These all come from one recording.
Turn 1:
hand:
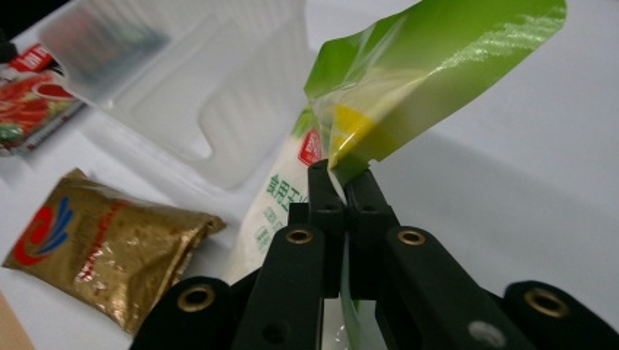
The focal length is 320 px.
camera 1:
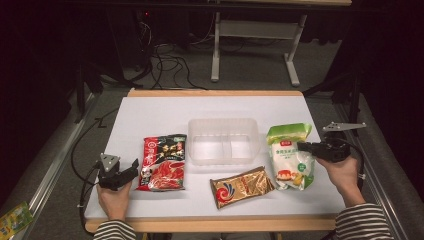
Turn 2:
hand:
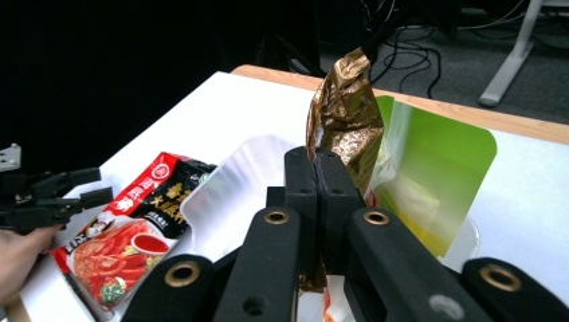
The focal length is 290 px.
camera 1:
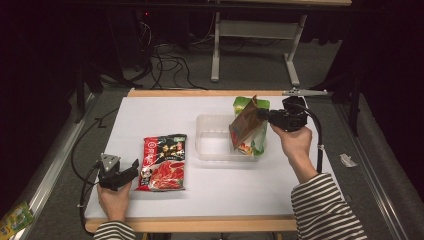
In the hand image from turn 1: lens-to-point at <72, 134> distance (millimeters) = 344
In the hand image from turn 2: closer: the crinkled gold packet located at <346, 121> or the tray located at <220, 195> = crinkled gold packet
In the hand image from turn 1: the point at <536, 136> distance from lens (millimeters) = 228
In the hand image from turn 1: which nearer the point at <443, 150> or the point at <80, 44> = point at <443, 150>
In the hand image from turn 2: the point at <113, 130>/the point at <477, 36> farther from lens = point at <477, 36>
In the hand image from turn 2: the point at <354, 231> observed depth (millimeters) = 69
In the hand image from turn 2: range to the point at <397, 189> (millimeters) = 143
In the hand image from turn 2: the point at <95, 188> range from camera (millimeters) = 494
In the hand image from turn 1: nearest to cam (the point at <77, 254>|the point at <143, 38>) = point at <77, 254>
